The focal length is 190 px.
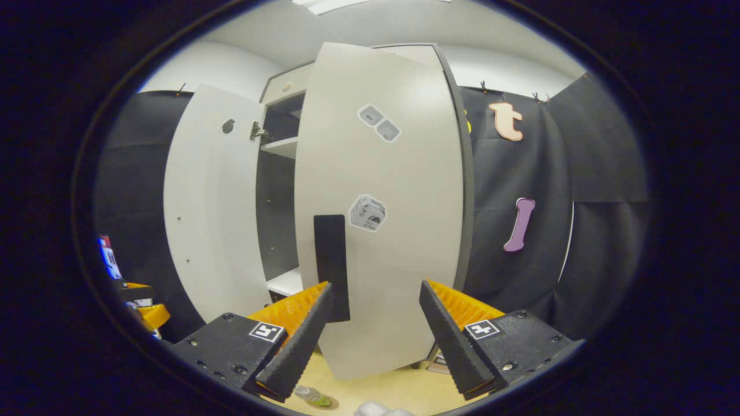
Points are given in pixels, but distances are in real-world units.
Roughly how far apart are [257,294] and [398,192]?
17.44 inches

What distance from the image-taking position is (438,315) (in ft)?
0.31

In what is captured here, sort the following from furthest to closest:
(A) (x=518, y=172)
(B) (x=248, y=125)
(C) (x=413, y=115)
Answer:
(A) (x=518, y=172), (B) (x=248, y=125), (C) (x=413, y=115)

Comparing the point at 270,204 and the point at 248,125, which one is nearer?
the point at 248,125

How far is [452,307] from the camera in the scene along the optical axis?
9.7 centimetres

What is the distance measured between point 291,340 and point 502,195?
93.8 cm

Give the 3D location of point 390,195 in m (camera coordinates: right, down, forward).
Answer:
(0.029, -0.029, 0.267)

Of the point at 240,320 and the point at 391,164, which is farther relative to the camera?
the point at 391,164

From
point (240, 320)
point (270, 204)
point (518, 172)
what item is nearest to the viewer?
point (240, 320)

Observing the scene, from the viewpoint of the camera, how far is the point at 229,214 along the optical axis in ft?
1.02

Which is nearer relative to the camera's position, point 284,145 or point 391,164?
point 391,164

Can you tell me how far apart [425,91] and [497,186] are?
0.69 m

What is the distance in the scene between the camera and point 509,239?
0.70 metres

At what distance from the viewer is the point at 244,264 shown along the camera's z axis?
344 mm

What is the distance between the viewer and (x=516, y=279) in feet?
2.22

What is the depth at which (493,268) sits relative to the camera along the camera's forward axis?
729mm

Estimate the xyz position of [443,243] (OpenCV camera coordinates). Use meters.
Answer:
(0.117, 0.057, 0.278)

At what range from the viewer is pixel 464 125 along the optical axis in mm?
262

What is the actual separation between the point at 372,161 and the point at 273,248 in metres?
0.39

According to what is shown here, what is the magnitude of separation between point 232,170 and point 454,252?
1.566ft

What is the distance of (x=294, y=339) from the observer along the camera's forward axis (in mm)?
65

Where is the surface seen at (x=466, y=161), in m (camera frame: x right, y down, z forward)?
(0.157, -0.095, 0.265)

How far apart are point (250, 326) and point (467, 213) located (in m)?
0.31
